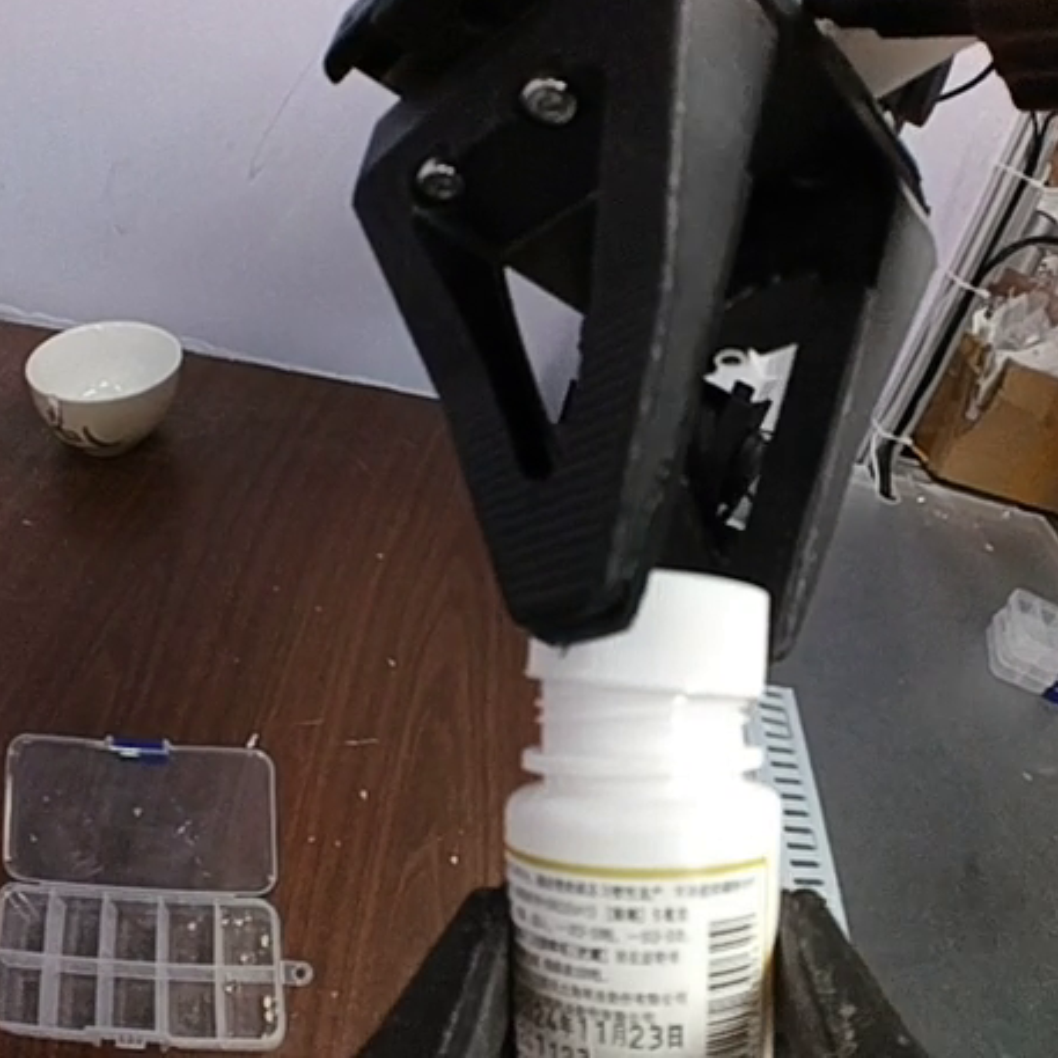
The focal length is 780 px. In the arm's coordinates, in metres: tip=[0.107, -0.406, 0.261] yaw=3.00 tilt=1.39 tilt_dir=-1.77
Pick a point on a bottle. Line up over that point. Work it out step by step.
Bottle: pixel (642, 843)
Where the gripper would land: (643, 930)
Error right in the image: about -0.007 m
Error up in the image: about -0.004 m
Image right, in the arm's axes = (cos(yaw), sin(yaw)) = (cos(3.00), sin(3.00)) = (-0.990, 0.141)
Image up, in the arm's axes = (-sin(yaw), cos(yaw)) = (-0.141, -0.990)
Move = error right * image right + error up * image up = -0.007 * (-0.990, 0.141) + (-0.004) * (-0.141, -0.990) = (0.007, 0.003) m
Goal = tip + move = (0.107, -0.406) + (0.007, 0.003) = (0.114, -0.403) m
Length of the move = sqrt(0.007^2 + 0.003^2) = 0.008 m
Lined up before the move (within 0.02 m)? 0.008 < 0.02, so yes
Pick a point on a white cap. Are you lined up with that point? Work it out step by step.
White cap: pixel (698, 635)
Where the gripper would land: (643, 930)
Error right in the image: about -0.005 m, after correcting for the viewing angle (in raw pixels, the point is right of the landing spot)
Error up in the image: about 0.013 m
Image right, in the arm's axes = (cos(yaw), sin(yaw)) = (cos(3.00), sin(3.00)) = (-0.990, 0.141)
Image up, in the arm's axes = (-sin(yaw), cos(yaw)) = (-0.141, -0.990)
Move = error right * image right + error up * image up = -0.005 * (-0.990, 0.141) + 0.013 * (-0.141, -0.990) = (0.003, -0.014) m
Goal = tip + move = (0.107, -0.406) + (0.003, -0.014) = (0.110, -0.420) m
Length of the move = sqrt(0.003^2 + (-0.014)^2) = 0.014 m
Lined up (within 0.02 m)? 0.014 < 0.02, so yes
